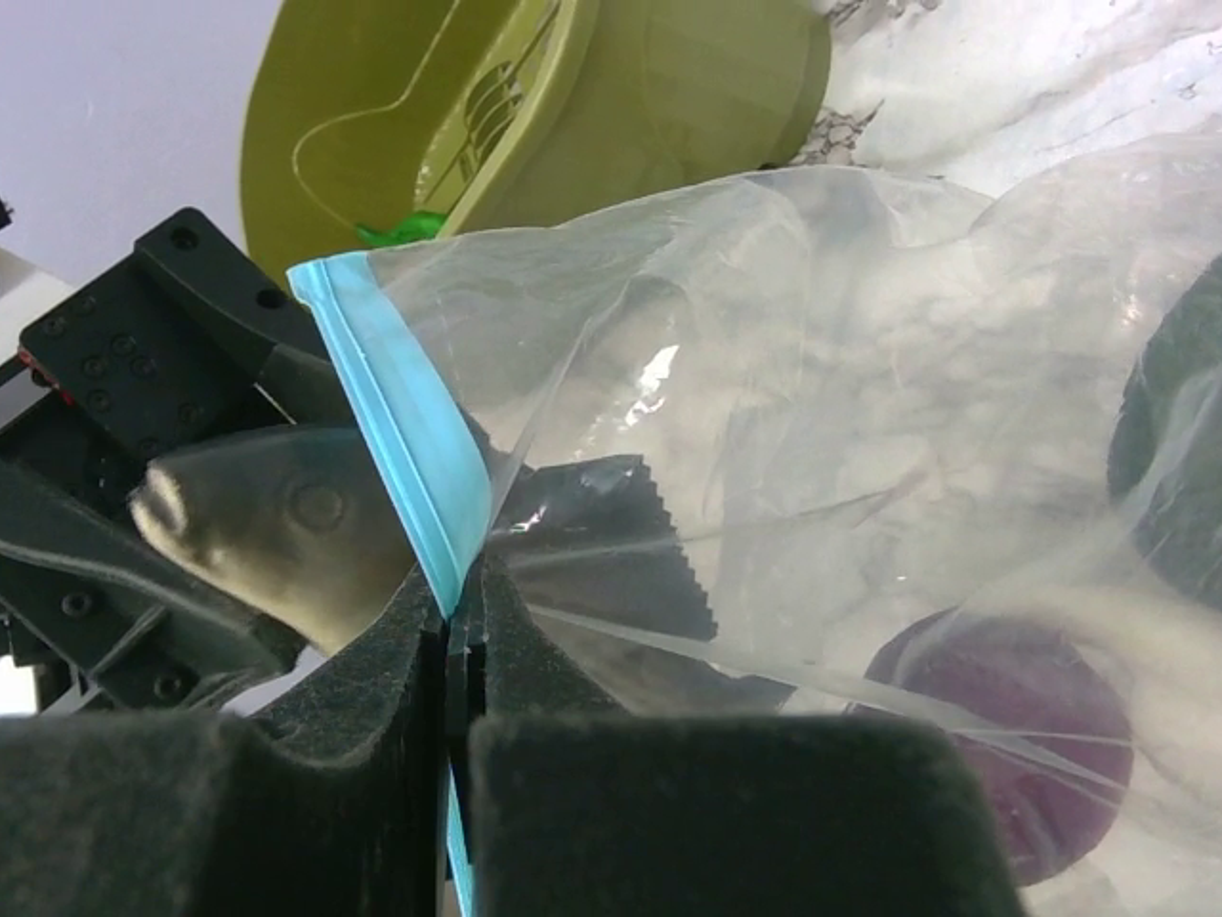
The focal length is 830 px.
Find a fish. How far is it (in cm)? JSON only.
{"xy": [277, 526], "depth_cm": 17.5}
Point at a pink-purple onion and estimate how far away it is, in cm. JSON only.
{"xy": [1003, 736], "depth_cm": 27.4}
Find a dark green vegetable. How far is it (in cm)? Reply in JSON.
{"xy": [1213, 459], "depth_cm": 26.0}
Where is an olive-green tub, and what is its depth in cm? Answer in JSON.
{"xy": [526, 115], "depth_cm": 30.5}
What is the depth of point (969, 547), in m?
0.289
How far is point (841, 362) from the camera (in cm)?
30.9
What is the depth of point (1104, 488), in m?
0.278
